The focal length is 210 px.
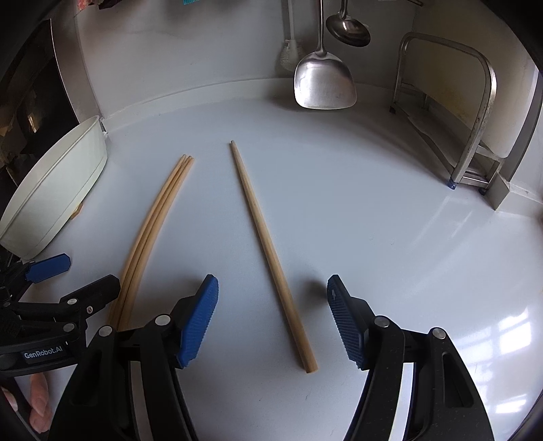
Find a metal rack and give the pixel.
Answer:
[471,112]

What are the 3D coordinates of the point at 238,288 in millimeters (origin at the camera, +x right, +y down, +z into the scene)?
(-22, 37, 127)

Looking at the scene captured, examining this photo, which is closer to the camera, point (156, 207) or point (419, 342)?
point (419, 342)

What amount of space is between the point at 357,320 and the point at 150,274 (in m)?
0.141

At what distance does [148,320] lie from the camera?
0.373 feet

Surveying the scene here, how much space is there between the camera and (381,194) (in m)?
0.168

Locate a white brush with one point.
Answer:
(291, 51)

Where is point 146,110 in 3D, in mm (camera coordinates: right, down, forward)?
(-282, -267, 342)

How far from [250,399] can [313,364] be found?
4.1cm

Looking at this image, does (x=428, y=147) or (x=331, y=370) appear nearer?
(x=331, y=370)

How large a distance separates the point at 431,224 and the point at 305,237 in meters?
0.118

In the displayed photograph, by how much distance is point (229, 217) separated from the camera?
162 millimetres

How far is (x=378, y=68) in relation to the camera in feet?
0.831

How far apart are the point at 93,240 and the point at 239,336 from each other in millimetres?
186

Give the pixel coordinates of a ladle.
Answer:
[347,29]

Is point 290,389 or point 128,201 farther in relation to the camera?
point 128,201

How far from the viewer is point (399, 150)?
0.212 meters

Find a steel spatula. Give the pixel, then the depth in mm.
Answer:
[323,81], 236 mm

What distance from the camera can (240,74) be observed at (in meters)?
0.304

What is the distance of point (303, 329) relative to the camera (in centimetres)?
10.9

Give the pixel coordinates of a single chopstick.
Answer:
[267, 251]

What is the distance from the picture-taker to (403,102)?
271mm
